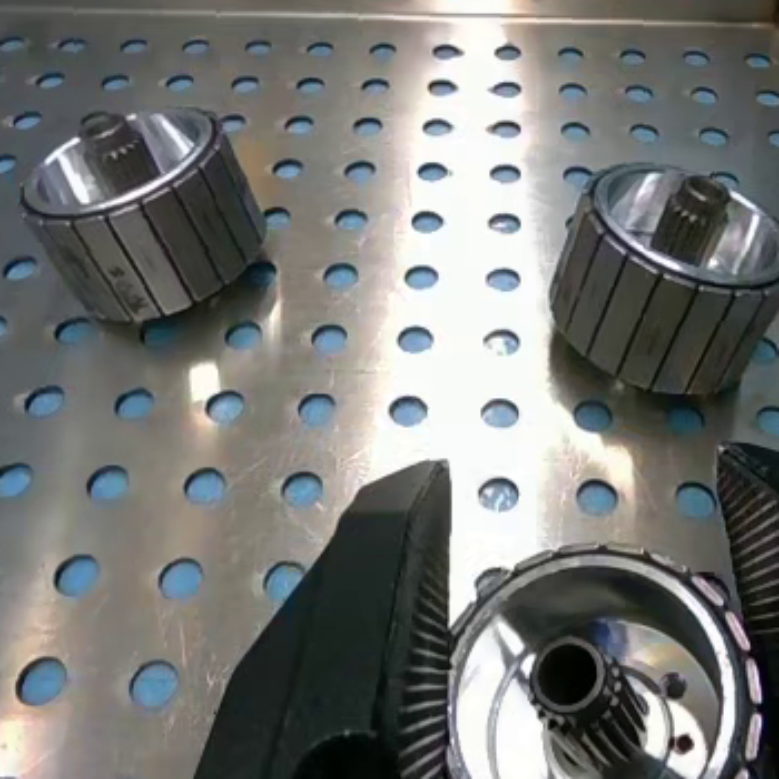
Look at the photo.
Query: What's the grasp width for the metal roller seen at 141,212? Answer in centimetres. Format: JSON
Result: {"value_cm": 3.7}
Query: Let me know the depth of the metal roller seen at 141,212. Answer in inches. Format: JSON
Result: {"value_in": 6.0}
